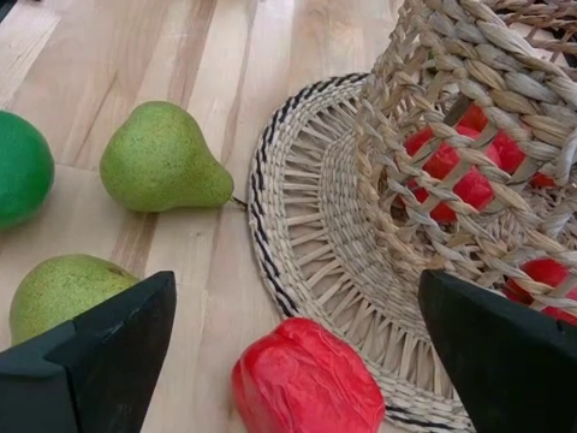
> please estimate depth for the round woven mat at 311,205
Use centimeters. A rough figure will do. Digits only.
33
> Determine whether the red fruit at 305,383 or point 450,312 is closer to the camera.
point 450,312
> Can you tell how far point 277,365 is from the camera (centimeters)? A rough figure will do. Digits only.
21
> Can you tell how far point 357,79 is from the camera (centimeters)? A rough figure will do. Digits only.
43
> closer one? point 207,308 / point 112,390
point 112,390
